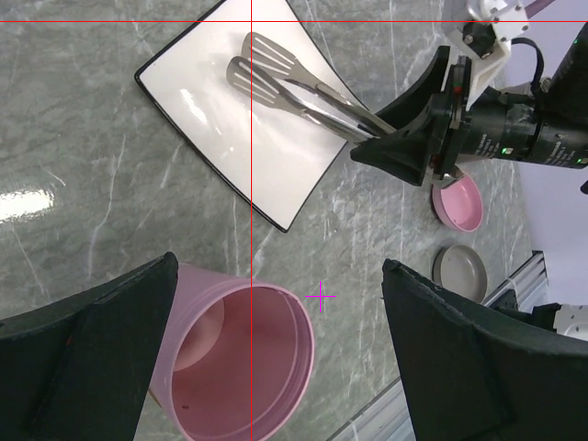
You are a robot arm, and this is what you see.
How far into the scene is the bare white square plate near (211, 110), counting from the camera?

The bare white square plate near (211, 110) appears at a camera distance of 366 millimetres.

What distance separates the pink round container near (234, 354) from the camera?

The estimated depth of the pink round container near (234, 354) from the camera is 332 millimetres.

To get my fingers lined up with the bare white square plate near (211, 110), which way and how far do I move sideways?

The sideways correction needed to align the end effector with the bare white square plate near (211, 110) is 80 millimetres left.

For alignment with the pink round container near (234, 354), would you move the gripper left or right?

Measured against the claw, the pink round container near (234, 354) lies left.

